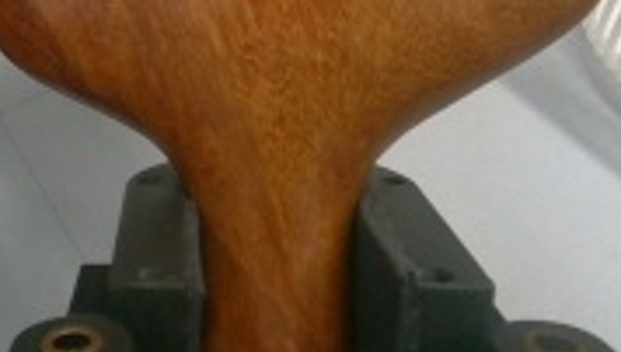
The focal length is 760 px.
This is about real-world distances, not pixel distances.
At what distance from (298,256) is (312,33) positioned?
2.3 centimetres

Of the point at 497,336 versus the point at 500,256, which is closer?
the point at 497,336

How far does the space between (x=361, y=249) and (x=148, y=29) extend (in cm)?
3.3

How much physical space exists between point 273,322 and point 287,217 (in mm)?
11

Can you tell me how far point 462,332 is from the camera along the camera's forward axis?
73 mm

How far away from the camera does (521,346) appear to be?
71mm

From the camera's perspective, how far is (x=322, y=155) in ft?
0.268

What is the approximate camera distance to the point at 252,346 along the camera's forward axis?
7.9 centimetres

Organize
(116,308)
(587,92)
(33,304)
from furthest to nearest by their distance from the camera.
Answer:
(587,92)
(33,304)
(116,308)

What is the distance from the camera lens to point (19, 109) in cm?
25.6

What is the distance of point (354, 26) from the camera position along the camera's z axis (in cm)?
8.0

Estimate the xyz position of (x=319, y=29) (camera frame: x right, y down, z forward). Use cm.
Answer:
(0.1, -1.5, 8.0)

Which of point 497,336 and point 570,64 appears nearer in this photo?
point 497,336

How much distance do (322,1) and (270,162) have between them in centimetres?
1.7

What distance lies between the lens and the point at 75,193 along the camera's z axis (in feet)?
0.780

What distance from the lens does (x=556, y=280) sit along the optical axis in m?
0.231

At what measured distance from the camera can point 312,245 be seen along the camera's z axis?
81mm

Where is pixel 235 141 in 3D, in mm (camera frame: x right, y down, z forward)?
(-8, -4, 80)

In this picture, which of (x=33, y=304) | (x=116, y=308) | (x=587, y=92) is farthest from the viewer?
(x=587, y=92)

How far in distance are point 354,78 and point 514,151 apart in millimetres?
185

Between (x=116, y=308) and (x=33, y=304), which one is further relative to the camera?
(x=33, y=304)

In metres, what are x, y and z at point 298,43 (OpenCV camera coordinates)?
(-0.002, -0.014, 0.080)

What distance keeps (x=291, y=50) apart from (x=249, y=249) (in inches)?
0.84
